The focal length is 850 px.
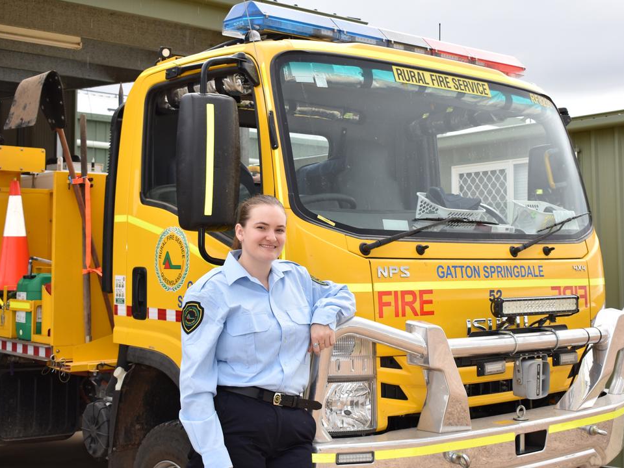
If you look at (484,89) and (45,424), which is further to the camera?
(45,424)

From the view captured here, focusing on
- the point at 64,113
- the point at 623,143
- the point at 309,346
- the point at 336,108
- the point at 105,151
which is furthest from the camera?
the point at 105,151

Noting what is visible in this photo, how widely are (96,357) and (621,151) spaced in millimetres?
4011

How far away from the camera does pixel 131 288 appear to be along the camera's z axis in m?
4.46

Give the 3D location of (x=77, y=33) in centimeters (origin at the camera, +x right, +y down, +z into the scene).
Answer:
(-286, -244, 1045)

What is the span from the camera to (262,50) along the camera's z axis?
3.93 meters

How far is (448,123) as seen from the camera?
4485mm

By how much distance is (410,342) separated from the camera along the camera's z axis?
3.51 m

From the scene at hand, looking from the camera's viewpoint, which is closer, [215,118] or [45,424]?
[215,118]

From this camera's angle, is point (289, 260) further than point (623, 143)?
No

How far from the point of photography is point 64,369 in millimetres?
4804

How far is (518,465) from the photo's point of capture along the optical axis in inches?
152

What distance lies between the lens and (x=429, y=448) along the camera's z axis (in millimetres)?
3553

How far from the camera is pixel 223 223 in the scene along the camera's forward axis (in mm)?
3461

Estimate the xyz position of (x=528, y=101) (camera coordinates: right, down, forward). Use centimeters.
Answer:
(125, -77, 486)

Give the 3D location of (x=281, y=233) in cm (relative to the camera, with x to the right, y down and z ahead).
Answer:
(-11, 0, 315)

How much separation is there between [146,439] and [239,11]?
2184mm

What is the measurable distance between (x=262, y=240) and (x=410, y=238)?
37.9 inches

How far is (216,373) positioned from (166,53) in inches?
91.4

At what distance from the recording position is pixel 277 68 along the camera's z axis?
3.91 meters

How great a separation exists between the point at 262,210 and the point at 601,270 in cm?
234

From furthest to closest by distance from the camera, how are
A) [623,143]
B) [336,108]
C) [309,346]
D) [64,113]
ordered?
[623,143] > [64,113] > [336,108] > [309,346]

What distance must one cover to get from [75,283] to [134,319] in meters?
0.73
